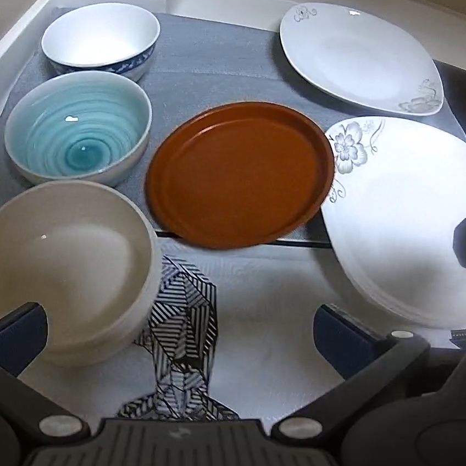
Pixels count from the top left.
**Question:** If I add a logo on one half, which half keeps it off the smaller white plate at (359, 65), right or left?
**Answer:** left

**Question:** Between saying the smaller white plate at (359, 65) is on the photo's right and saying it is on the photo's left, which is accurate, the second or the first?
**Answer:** the first

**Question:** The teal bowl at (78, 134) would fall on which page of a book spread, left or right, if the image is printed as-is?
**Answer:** left

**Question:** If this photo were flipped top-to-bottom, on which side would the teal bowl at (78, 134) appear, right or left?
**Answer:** left

